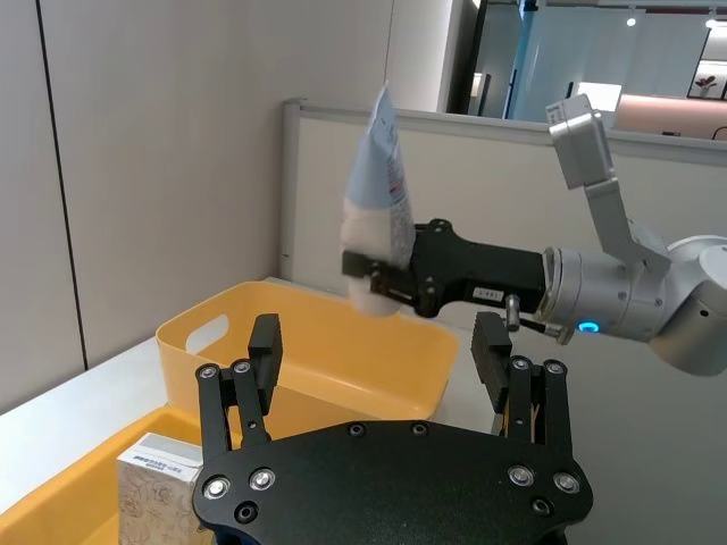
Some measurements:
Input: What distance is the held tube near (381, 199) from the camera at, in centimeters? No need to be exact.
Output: 28
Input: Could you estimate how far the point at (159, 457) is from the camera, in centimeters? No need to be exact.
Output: 31
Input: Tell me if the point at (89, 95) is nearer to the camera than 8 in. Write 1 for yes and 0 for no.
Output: 0
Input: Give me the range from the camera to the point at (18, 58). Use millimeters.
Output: 395
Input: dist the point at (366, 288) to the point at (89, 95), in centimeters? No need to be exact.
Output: 37
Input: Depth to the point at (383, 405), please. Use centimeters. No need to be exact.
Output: 57
